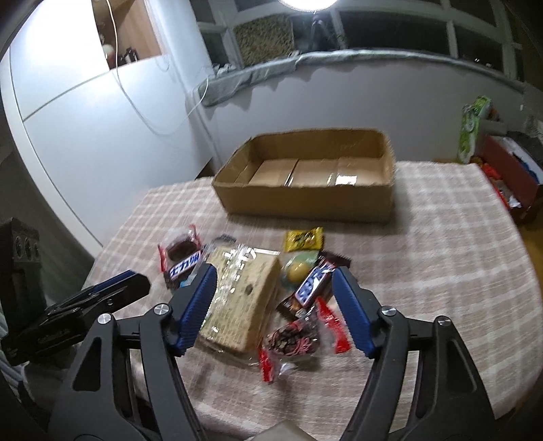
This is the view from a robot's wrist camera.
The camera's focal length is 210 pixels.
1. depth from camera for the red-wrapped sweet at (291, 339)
15.1 centimeters
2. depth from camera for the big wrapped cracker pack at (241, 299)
18.3 centimeters
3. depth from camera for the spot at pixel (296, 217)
29.3 centimeters
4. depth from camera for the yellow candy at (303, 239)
25.7 centimeters
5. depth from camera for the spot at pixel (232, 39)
101.7 centimeters
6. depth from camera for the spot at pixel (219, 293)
19.1 centimeters
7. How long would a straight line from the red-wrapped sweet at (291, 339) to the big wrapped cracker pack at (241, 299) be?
6.1 centimeters
